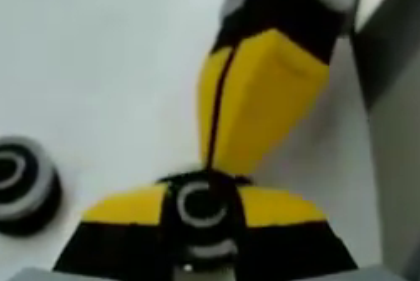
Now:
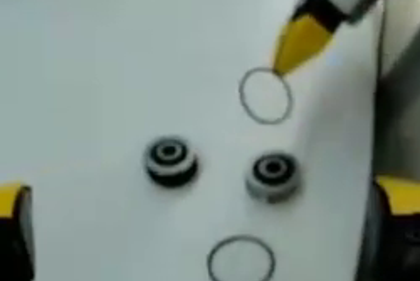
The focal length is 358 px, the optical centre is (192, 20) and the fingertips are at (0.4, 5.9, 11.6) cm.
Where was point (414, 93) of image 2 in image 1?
[410, 53]
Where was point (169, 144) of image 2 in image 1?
[6, 155]
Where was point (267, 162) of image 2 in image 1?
[188, 191]
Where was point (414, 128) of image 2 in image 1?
[413, 91]
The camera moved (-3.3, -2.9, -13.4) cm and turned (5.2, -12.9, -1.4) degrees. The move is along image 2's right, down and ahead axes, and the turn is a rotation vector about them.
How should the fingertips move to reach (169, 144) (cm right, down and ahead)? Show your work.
Same point in image 1: (6, 155)
Lens distortion: too large to triangulate
Depth ≈ 27.5 cm
Right of the camera ≈ -1.8 cm
Down from the camera ≈ 9.9 cm
Offset = (right, down, depth) − fingertips = (-1.8, 9.9, 27.5) − (0.4, 5.9, 11.6) = (-2.2, 4.0, 15.9) cm
If I closed now, would that point be between the fingertips? no
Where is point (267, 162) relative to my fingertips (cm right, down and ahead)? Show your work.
Same point in image 1: (188, 191)
Lens distortion: large, but it has little effect on this depth
Without the rotation = (188, 191) rotated by (-5.2, 12.9, 1.4) degrees = (267, 238)
Shift in y = 238 − 162 = 76 px
Pixels from centre = 238 − 20 = 218 px
Depth = (focal length × move down − pixels from centre × move ahead) ÷ shift = (358 × (-2.9) − 218 × (-13.4)) ÷ 76 = (-1038.2 − (-2921.2)) ÷ 76 = 1883 ÷ 76 = 24.8 cm
Right of the camera ≈ 5.6 cm
Down from the camera ≈ 10.5 cm
Offset = (right, down, depth) − fingertips = (5.6, 10.5, 24.8) − (0.4, 5.9, 11.6) = (5.2, 4.6, 13.2) cm
If I closed now, would that point be between the fingertips? no
